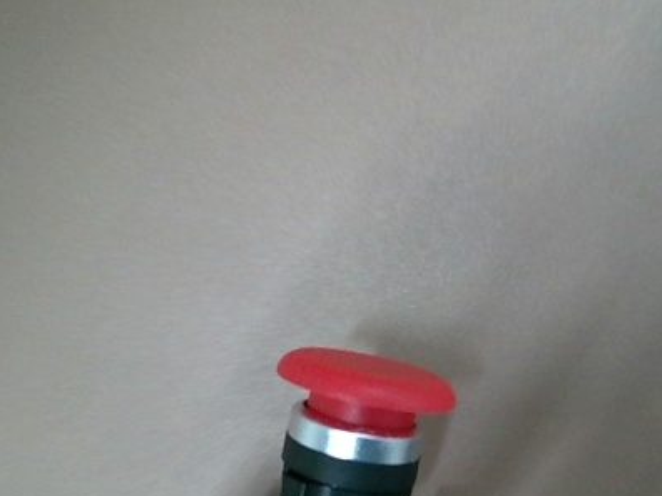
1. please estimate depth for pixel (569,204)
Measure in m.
0.178 m.
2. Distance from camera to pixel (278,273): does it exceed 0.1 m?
Yep.
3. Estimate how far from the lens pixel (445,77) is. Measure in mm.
188 mm.
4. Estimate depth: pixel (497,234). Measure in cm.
18.0 cm.
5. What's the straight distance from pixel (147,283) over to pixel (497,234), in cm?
10.1 cm.
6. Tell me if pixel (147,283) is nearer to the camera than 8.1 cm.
Nope.
